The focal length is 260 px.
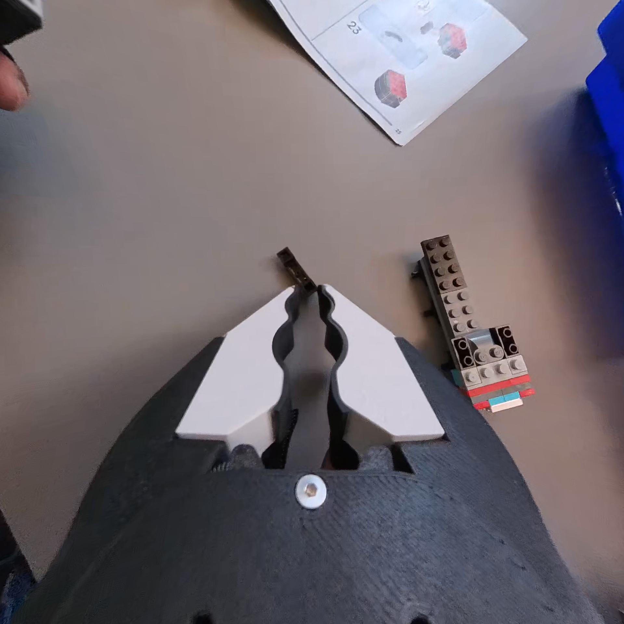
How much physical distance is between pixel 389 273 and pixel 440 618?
0.474ft

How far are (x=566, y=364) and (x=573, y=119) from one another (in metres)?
0.166

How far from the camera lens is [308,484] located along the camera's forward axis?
0.172ft

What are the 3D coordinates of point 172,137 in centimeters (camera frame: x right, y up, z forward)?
(-9.1, 11.4, 17.1)

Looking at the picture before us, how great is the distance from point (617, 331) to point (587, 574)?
0.134 metres

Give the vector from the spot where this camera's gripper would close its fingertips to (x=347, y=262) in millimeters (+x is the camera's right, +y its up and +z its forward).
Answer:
(23, 16, 9)

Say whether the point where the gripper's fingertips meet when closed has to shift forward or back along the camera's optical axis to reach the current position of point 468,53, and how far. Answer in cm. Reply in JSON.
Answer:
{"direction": "forward", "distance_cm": 3.1}

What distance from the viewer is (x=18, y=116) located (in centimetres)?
17.1

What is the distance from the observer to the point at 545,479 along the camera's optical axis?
14.5cm

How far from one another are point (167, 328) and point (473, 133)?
0.233 metres

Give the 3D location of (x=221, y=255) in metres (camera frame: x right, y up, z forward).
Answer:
(-0.055, 0.035, 0.161)

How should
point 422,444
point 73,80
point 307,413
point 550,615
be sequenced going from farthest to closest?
point 73,80, point 307,413, point 422,444, point 550,615

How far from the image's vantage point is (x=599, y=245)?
16.6cm

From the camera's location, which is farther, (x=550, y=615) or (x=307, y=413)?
(x=307, y=413)

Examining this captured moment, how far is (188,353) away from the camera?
0.152m

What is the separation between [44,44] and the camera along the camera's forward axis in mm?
179

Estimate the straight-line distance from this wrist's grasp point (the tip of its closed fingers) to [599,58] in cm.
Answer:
26.5

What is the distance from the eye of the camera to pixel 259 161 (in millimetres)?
170

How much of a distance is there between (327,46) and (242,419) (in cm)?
24.1

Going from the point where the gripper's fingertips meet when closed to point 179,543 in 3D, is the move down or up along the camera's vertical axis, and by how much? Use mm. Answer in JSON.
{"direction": "down", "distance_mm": 53}

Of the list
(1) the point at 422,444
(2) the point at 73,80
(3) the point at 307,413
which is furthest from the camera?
(2) the point at 73,80

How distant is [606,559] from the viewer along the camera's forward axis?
14.0 cm

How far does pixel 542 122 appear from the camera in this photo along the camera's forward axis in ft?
0.583

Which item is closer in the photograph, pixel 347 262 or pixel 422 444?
pixel 422 444

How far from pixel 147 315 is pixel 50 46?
202mm

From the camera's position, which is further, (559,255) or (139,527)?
(559,255)

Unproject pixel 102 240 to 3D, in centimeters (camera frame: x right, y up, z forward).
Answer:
(-12.8, 4.4, 16.1)
